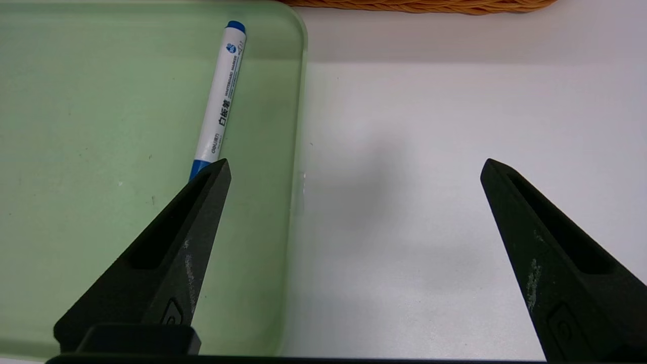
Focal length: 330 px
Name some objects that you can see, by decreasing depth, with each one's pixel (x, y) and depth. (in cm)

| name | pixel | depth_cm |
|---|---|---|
| green plastic tray | [102, 104] | 26.5 |
| white whiteboard marker | [225, 77] | 24.1 |

